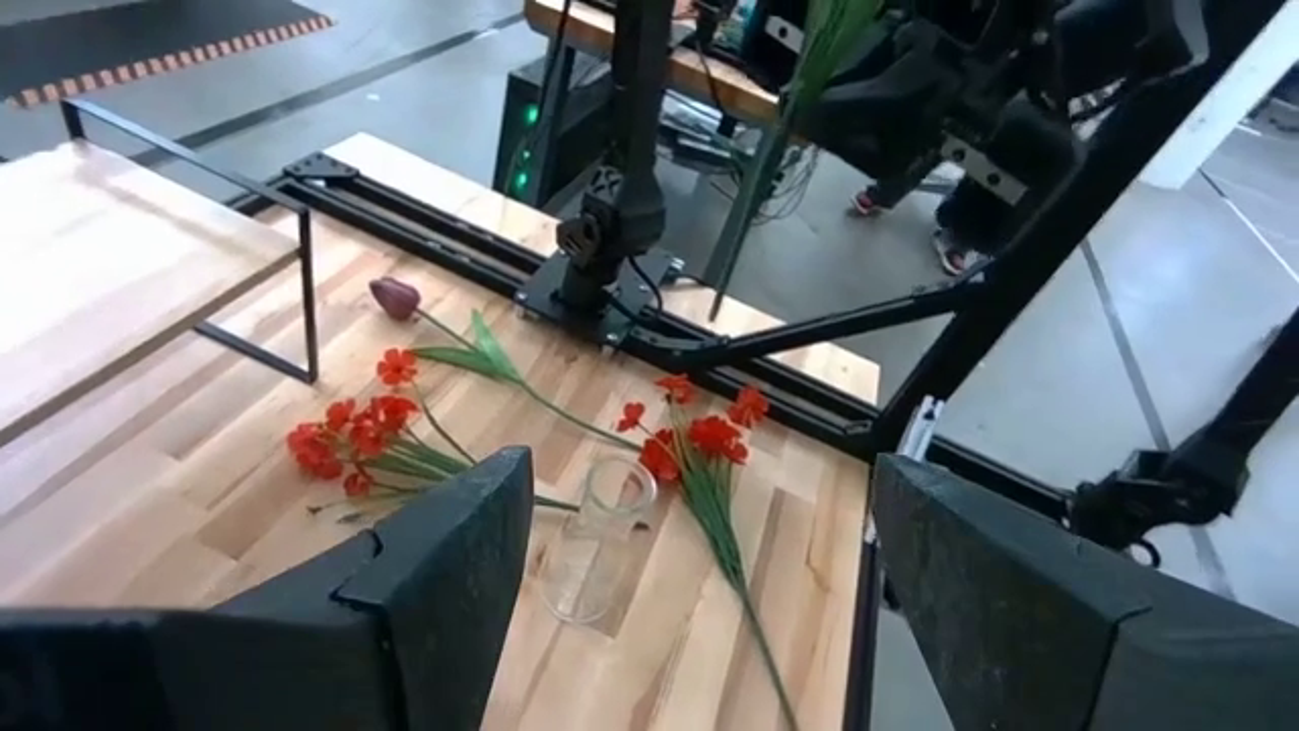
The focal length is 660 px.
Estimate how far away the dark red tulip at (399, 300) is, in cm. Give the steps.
True span: about 5.0 cm
Edge pixels: (370, 286), (417, 310)
Apparent span = sqrt((417 - 370)^2 + (310 - 286)^2) = 53 px
Depth = focal length * true span / apparent span = 660 * 5.0 / 53 = 62.3 cm
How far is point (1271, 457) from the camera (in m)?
2.733
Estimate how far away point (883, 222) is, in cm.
314.0
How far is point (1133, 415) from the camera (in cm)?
263.6
